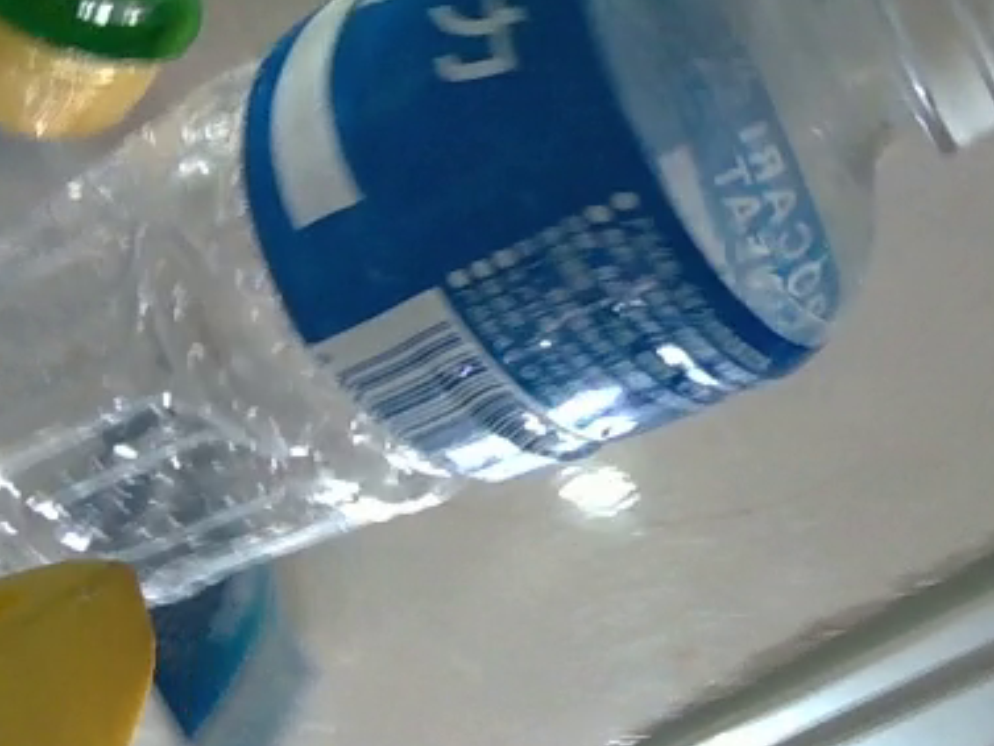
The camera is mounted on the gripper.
Input: If the yellow cap at 3,77 were shoved straight toward the bottle at 536,201, which way would it slide in the camera's view, right or left?
Output: right
Input: Which of the bottle at 536,201 or the yellow cap at 3,77 could be slid right, as the camera sees it, without getting any closer to the other?
Output: the bottle
